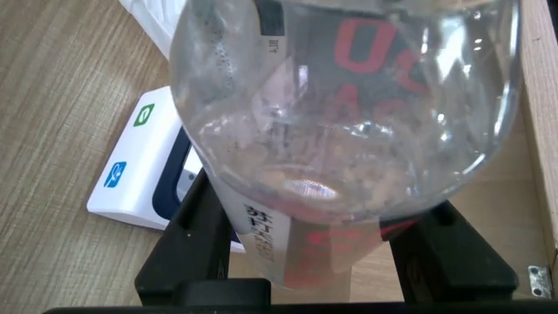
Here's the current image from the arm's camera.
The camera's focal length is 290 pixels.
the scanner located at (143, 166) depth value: 171 mm.
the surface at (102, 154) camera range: 201 mm.
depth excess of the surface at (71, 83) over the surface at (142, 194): 29 mm.
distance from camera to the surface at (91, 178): 195 mm.
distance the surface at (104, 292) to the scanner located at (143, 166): 99 mm.
